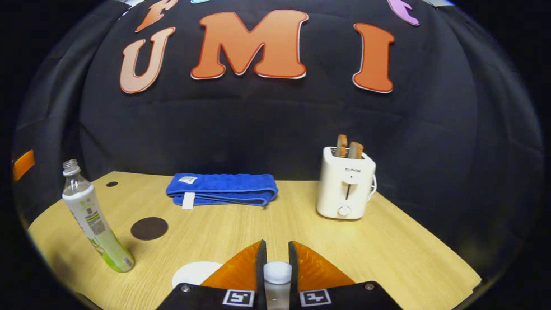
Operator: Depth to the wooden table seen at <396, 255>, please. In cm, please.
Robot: 24.6
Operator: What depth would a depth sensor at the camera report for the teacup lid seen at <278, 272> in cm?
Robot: 9.4
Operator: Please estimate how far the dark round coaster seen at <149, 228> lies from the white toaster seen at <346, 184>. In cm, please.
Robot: 47.3
